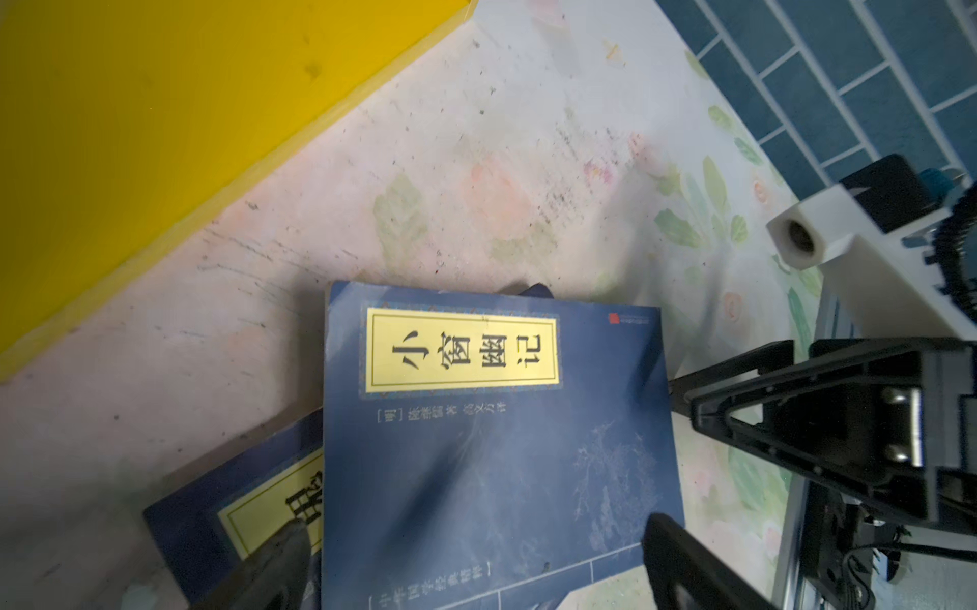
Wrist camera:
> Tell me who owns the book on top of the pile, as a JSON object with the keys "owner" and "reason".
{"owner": null, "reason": "The photo can't show who owns the book."}
> side-to-side offset of the topmost navy book near (497, 464) from fingertips
Right: 1.1 centimetres
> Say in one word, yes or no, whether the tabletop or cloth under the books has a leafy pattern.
Yes
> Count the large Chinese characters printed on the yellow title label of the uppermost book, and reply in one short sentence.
There are four large characters on the label.
> What is the two-direction offset between the gripper axis and the yellow label near (462, 351)?
Left: 0.4 centimetres, up: 1.8 centimetres
